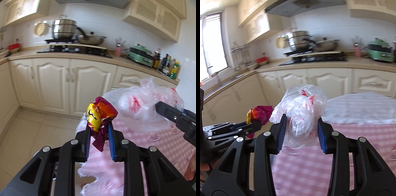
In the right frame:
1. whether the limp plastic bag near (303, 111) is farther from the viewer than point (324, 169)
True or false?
False
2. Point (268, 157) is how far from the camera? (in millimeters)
54 mm
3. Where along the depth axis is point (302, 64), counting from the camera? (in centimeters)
82.3 cm
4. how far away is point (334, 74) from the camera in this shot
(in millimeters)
713 mm
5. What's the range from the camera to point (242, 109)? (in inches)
43.9 in
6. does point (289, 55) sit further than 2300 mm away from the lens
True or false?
False
